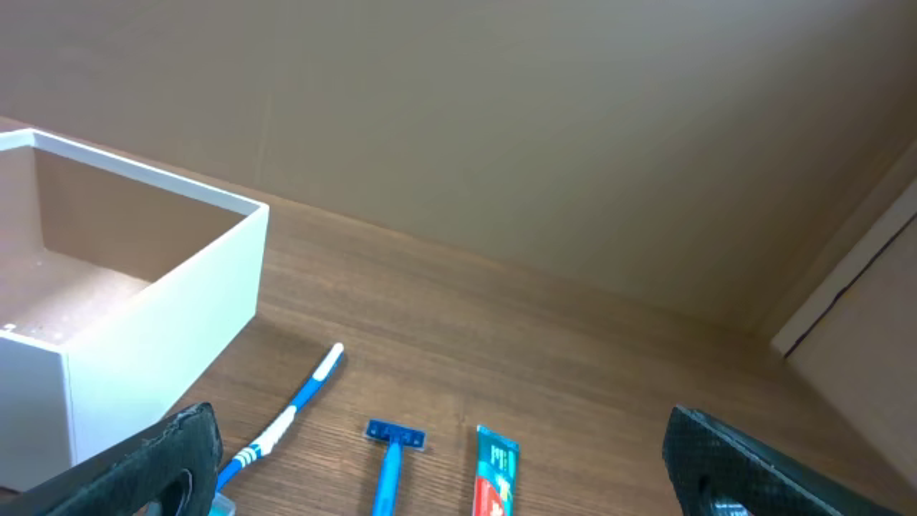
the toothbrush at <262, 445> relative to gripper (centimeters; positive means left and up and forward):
[11.4, -14.5, 13.1]
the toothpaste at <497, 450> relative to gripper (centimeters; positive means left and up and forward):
[-3.0, -18.9, 16.9]
